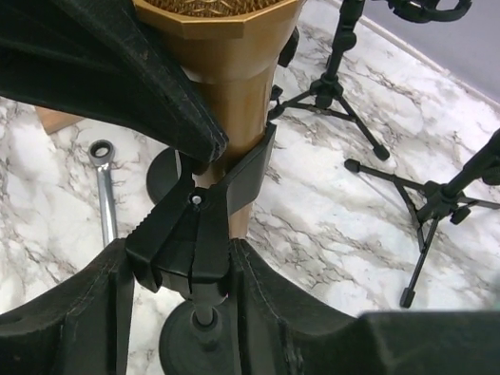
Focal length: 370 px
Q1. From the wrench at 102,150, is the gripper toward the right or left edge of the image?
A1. right

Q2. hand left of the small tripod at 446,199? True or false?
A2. true

